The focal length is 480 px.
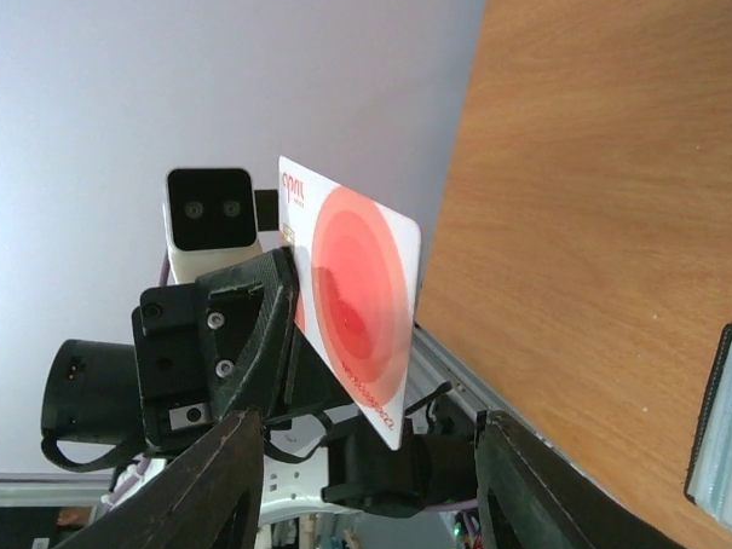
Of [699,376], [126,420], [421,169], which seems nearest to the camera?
[126,420]

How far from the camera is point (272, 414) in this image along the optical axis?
7.69 inches

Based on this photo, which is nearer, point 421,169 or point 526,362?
point 526,362

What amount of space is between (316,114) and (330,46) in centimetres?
9.0

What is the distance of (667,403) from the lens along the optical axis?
29.5 cm

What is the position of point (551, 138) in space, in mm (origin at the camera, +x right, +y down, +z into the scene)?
(172, -127, 438)

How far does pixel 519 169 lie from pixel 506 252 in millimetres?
85

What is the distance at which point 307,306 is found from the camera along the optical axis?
0.147 metres

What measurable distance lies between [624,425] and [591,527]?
0.315m

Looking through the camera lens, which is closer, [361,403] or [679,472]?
[361,403]

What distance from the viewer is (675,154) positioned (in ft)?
1.022

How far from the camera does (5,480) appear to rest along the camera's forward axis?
63.8 centimetres

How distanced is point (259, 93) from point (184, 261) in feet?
1.491

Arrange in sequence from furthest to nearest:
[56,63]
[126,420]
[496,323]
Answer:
[56,63]
[496,323]
[126,420]

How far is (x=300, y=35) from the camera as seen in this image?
2.016 feet

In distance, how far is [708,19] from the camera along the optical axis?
11.91 inches

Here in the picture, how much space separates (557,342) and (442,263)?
0.242 m

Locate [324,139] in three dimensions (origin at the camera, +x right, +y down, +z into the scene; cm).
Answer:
(-5.7, -18.6, 65.3)

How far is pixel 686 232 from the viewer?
0.297 meters

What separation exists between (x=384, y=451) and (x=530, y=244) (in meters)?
0.230

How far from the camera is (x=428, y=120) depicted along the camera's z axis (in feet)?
2.237

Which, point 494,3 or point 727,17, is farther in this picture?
point 494,3

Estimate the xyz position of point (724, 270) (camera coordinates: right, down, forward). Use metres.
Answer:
(0.207, -0.002, 0.272)
